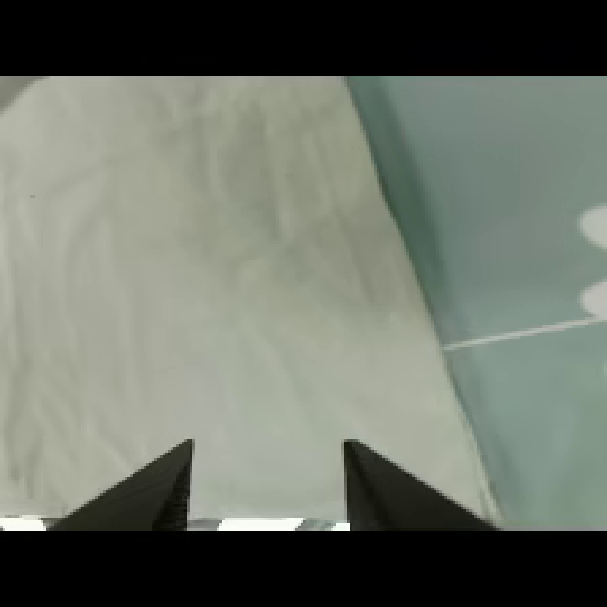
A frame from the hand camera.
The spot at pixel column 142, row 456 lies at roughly 289 millimeters from the camera.
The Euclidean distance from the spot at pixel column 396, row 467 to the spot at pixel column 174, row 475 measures 60 millimeters.
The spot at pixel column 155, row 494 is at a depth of 149 millimeters.
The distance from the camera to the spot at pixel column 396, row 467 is 170 millimeters.
